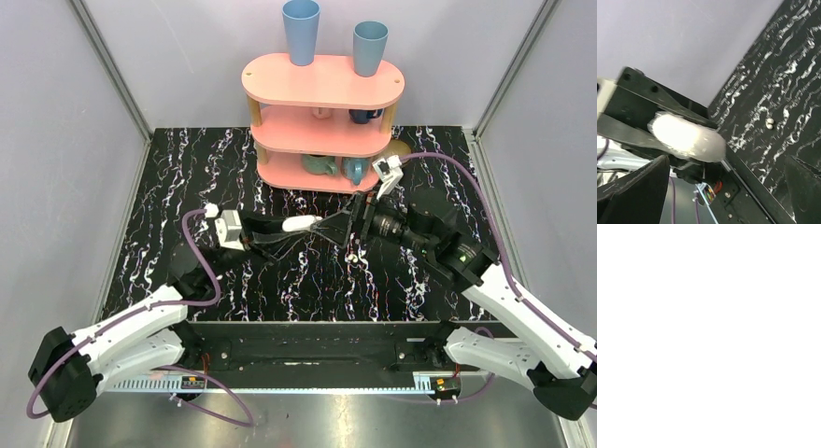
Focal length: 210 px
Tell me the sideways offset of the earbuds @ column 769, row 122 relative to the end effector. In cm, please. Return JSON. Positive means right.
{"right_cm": 11.4}
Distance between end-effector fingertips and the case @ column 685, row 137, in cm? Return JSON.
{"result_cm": 3.4}
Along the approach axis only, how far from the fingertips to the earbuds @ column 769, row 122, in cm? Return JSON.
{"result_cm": 30.2}
